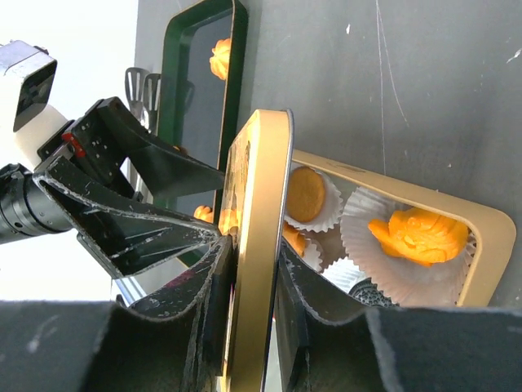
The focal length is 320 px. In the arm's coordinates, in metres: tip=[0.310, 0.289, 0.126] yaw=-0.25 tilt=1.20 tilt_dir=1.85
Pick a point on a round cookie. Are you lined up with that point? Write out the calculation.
Round cookie: pixel (306, 193)
Where the gripper would land, going straight down: (372, 236)
Error right in the picture: about -0.054 m
Error up in the picture: about 0.031 m
Picture right, in the arm's axes = (cos(yaw), sin(yaw)) = (cos(-0.25), sin(-0.25)) = (0.969, -0.247)
Picture up, in the arm's axes = (-sin(yaw), cos(yaw)) = (0.247, 0.969)
Move = error right * picture right + error up * picture up = -0.054 * (0.969, -0.247) + 0.031 * (0.247, 0.969) = (-0.045, 0.043) m
Goal = tip + move = (0.310, 0.289) + (-0.045, 0.043) = (0.265, 0.332) m
Distance to move = sqrt((-0.045)^2 + 0.043^2) = 0.062 m
Lined up (within 0.02 m)? 0.062 >= 0.02, so no
